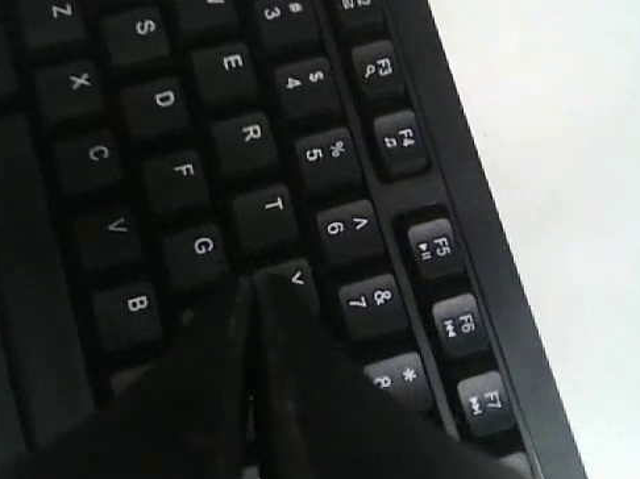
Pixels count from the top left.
Please report the distance between the fingertips and the keyboard near 154,91. I need it in cm. Round it. Don't use digits.
=> seven centimetres
